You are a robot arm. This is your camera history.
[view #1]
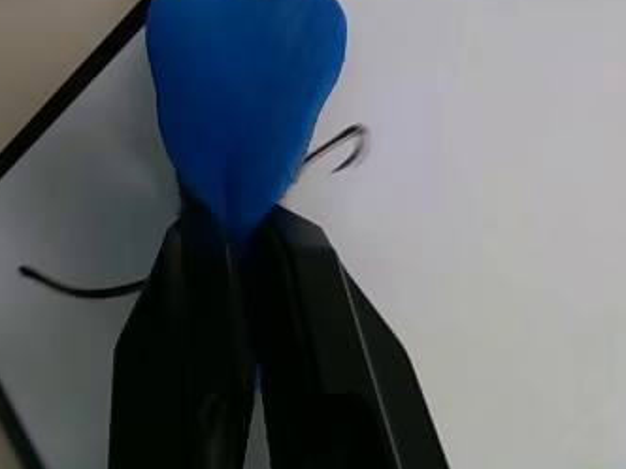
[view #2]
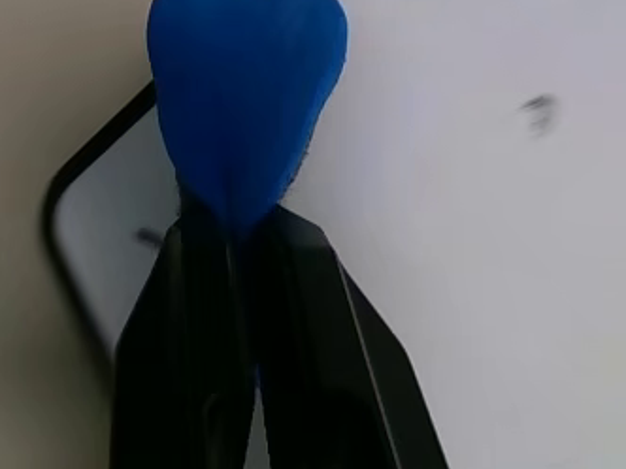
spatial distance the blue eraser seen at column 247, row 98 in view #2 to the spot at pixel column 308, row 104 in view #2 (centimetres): 1.0
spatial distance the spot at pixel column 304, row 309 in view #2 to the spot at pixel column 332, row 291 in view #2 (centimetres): 0.5
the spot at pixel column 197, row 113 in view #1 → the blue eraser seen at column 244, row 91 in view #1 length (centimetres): 0.9
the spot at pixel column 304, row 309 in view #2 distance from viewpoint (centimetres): 9.7
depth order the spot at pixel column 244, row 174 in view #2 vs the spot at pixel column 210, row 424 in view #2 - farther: spot at pixel column 244, row 174 in view #2
